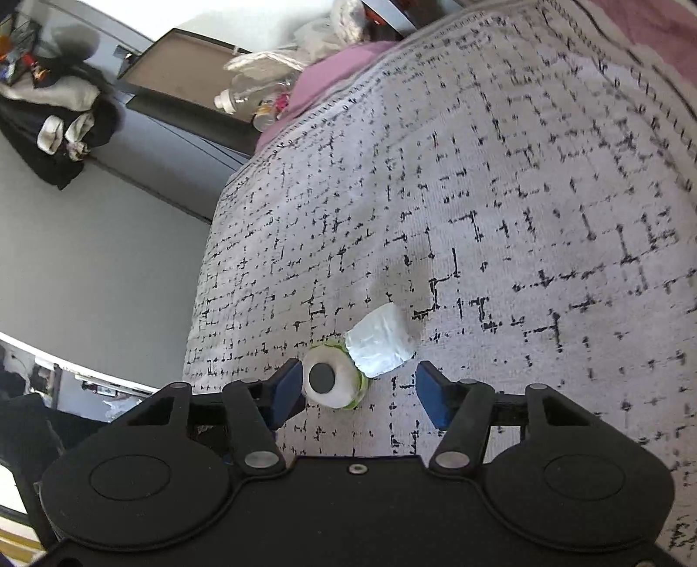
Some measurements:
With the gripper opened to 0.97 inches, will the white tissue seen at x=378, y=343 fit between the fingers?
no
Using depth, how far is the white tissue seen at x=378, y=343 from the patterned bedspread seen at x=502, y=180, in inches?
5.9 inches
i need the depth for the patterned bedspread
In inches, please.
8.5 inches
